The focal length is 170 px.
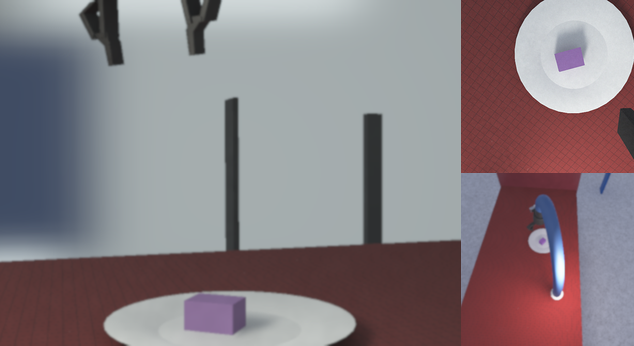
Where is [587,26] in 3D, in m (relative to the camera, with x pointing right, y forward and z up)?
(0.087, 0.371, 0.131)

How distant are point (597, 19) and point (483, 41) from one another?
0.828 ft

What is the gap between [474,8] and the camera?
1.222 feet

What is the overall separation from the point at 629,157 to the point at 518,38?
39.1cm

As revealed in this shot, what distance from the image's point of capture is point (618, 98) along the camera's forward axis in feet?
1.32

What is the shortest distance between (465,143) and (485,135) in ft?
0.18

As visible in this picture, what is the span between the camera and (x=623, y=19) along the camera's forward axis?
0.36 meters

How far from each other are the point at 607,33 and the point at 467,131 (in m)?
0.40

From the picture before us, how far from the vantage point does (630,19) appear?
1.215 ft

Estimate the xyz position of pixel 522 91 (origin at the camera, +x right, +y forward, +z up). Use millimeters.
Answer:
(-57, 402, -11)

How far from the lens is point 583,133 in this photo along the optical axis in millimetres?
417

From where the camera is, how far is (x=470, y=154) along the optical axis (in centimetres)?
43.0

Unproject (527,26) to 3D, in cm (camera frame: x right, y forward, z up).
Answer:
(-4.3, 36.4, 12.7)

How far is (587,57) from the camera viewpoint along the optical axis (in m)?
0.38

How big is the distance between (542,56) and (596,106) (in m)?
0.17

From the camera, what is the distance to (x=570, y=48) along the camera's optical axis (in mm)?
379

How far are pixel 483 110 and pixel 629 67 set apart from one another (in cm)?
34.8

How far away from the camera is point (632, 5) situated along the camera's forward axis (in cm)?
36.6
